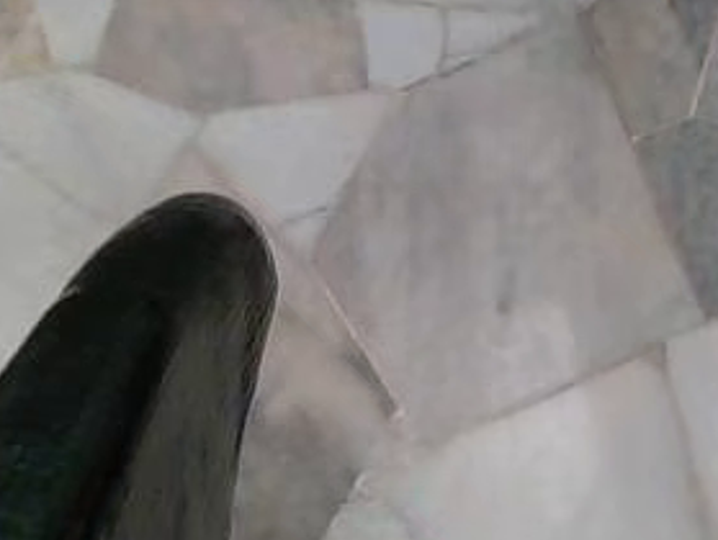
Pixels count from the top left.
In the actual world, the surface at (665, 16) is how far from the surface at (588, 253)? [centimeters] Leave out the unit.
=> 23.6
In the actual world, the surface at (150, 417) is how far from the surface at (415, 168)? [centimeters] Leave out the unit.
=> 83.3
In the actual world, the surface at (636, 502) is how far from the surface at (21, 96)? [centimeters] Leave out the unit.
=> 71.9
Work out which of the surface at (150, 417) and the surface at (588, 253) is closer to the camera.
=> surface at (150, 417)
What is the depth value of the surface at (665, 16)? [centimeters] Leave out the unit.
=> 88.7
